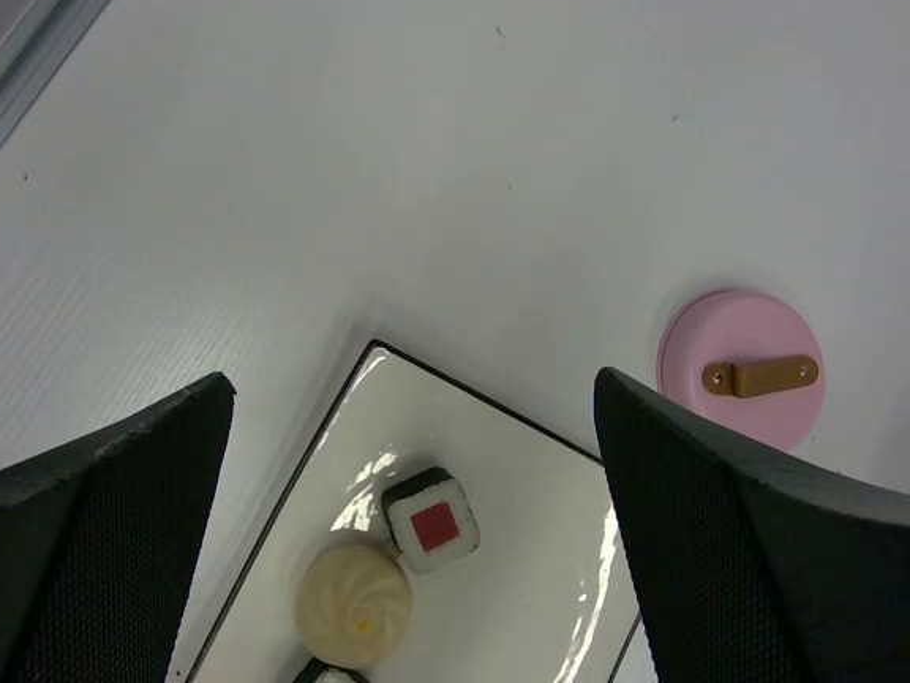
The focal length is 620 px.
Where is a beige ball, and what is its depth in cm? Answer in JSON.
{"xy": [353, 603], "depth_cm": 29.6}
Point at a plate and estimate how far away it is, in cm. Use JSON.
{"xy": [533, 607], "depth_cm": 34.8}
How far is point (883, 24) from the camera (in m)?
0.452
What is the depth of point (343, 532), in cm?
32.8
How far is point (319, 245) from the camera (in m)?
0.350
